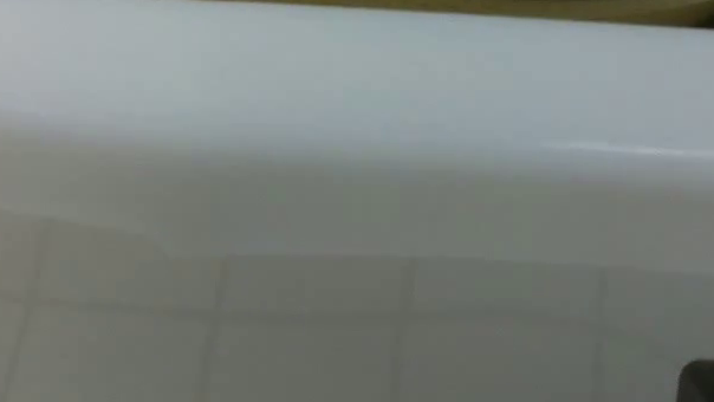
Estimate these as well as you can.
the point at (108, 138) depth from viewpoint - 0.126 meters
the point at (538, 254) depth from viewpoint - 0.131 meters
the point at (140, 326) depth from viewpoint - 0.170 meters
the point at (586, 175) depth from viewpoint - 0.124 meters
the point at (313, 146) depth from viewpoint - 0.124 meters
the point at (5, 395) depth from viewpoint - 0.191 meters
